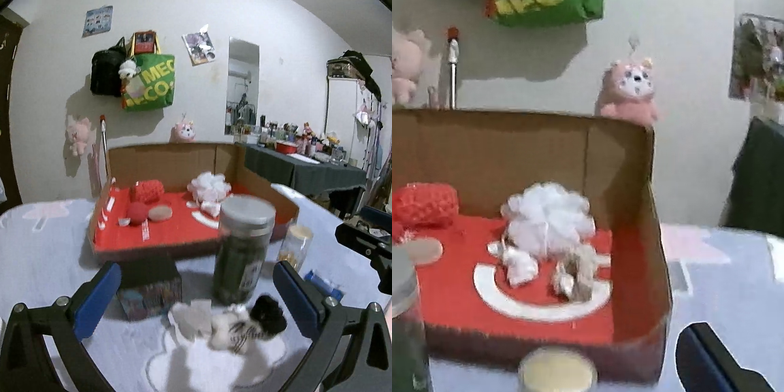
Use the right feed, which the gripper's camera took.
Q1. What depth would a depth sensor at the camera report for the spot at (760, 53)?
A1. about 1.3 meters

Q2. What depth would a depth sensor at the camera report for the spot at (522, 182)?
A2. about 0.5 meters

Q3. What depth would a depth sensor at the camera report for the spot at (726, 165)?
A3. about 1.4 meters

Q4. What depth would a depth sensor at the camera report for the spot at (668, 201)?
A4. about 1.5 meters

